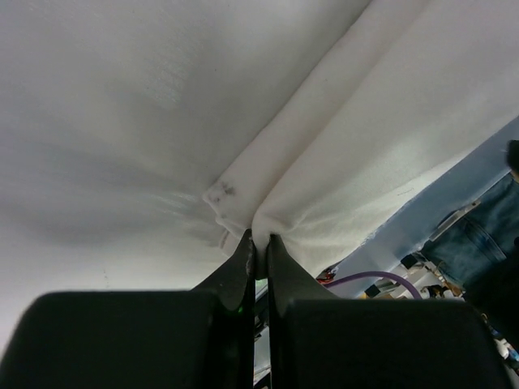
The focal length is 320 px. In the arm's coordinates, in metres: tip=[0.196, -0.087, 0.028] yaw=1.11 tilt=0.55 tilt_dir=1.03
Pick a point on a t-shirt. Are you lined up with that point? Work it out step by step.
T-shirt: pixel (365, 146)
Going straight down, the gripper lands at: (251, 223)
Offset right in the image: about 0.046 m
Offset up in the image: about 0.041 m
Image right, in the arm's axes = (cos(yaw), sin(yaw)) = (cos(1.11), sin(1.11)) = (0.445, 0.896)
Image up, in the arm's axes = (-sin(yaw), cos(yaw)) = (-0.896, 0.445)
Move = offset right * image right + offset up * image up = 0.046 * (0.445, 0.896) + 0.041 * (-0.896, 0.445) = (-0.016, 0.059) m
Goal = tip + move = (0.196, -0.087) + (-0.016, 0.059) = (0.180, -0.028) m
Length of the move = sqrt((-0.016)^2 + 0.059^2) = 0.061 m
Lined up (within 0.02 m)? 0.061 >= 0.02, so no
